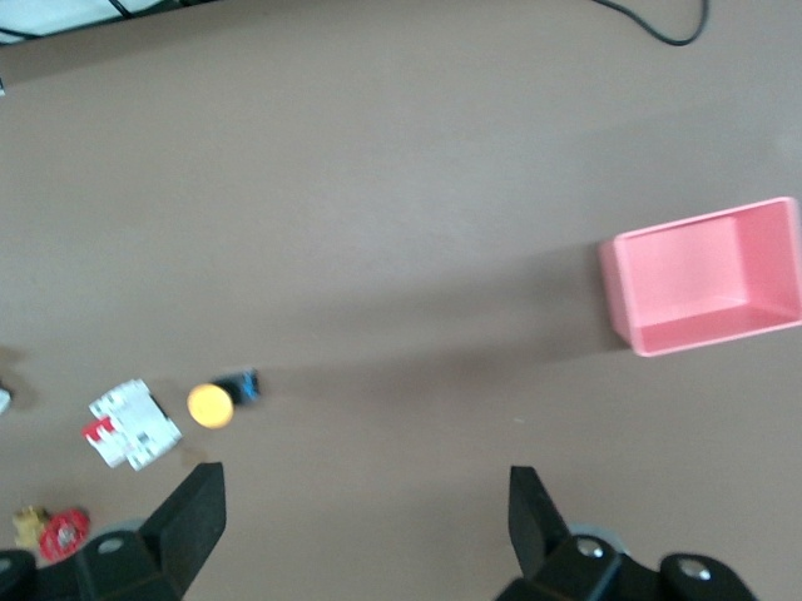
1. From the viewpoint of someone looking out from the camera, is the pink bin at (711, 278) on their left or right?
right
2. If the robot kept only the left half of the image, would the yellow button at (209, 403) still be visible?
yes
